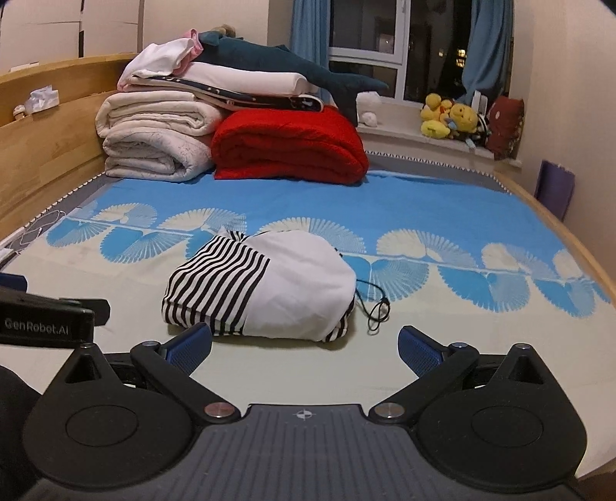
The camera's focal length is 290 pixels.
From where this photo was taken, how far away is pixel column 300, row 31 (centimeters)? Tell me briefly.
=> From the lens, pixel column 300, row 31 is about 163.7 centimeters away.
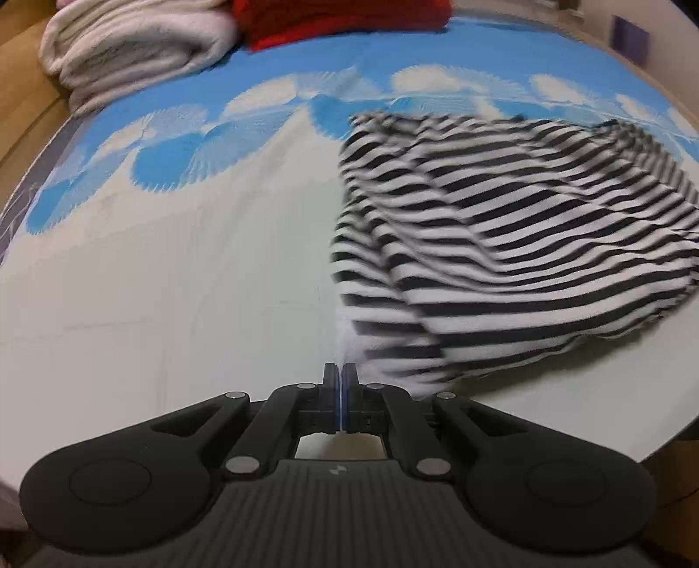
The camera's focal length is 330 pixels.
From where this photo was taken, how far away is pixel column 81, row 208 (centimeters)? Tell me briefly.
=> From the lens, pixel column 81, row 208 is about 39.8 centimeters away.
